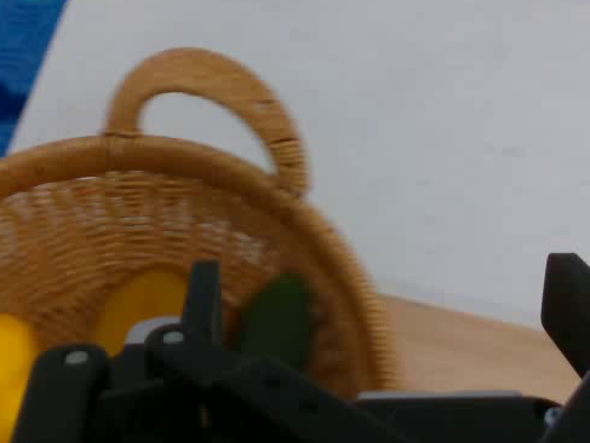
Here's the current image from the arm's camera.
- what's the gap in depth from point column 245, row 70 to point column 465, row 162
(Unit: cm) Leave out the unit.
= 13.3
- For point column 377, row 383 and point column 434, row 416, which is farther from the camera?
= point column 377, row 383
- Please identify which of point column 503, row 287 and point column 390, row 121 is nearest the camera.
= point column 503, row 287
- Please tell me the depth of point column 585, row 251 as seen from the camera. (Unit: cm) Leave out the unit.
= 41.3
